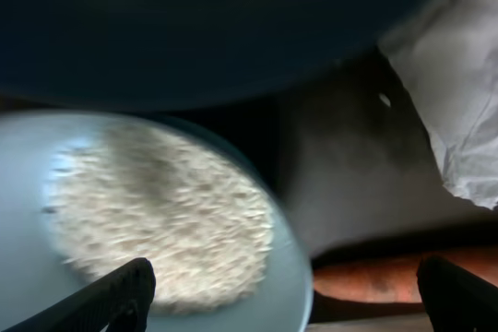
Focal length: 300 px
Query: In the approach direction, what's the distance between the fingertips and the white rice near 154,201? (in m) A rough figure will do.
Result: 0.03 meters.
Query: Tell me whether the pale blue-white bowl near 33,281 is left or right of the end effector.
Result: Left.
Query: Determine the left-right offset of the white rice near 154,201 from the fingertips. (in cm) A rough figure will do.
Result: Left by 5 centimeters.
